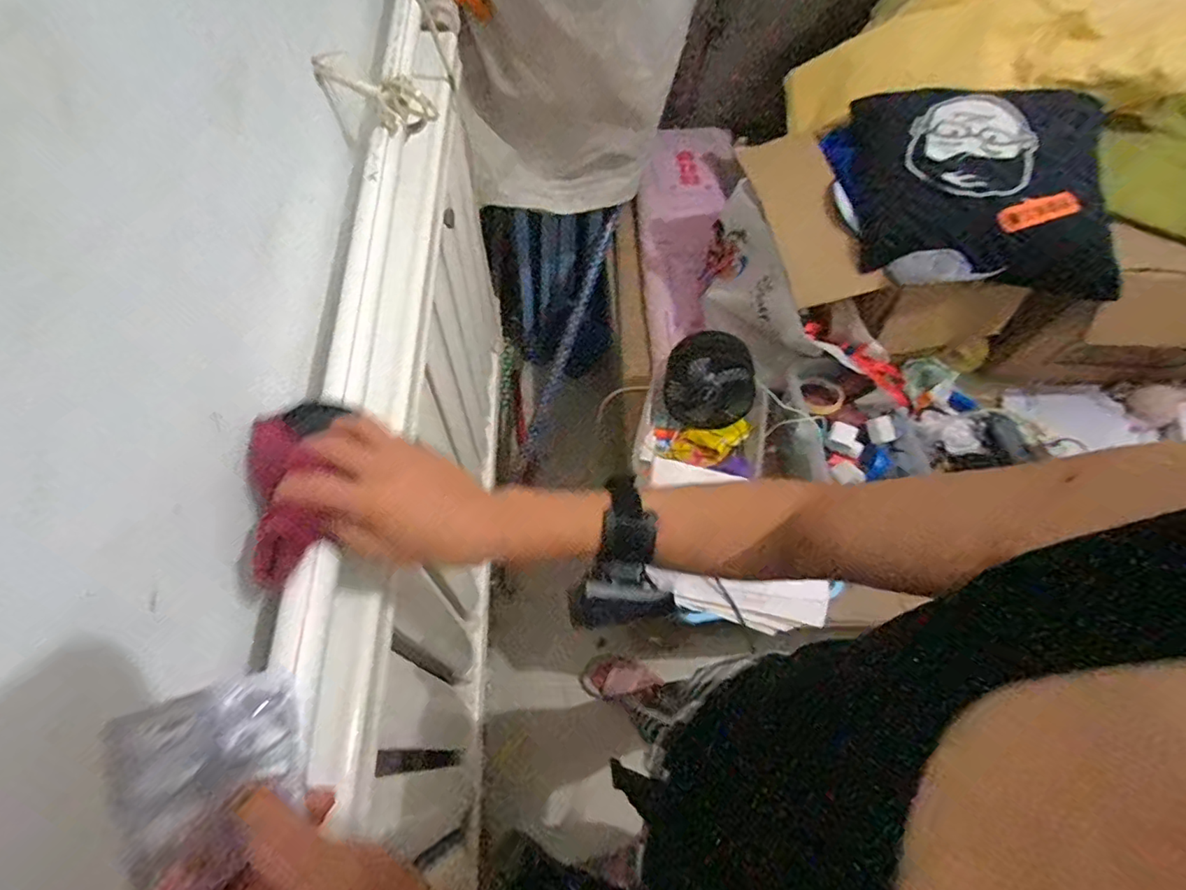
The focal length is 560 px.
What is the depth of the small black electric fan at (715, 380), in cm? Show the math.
Endpoints: (709, 330), (709, 430)
Actual size ≈ 18.1 cm
Apparent size = 430 - 330 = 100 px
Depth = focal length * actual size / apparent size = 560 * 18.1 / 100 = 101.4 cm
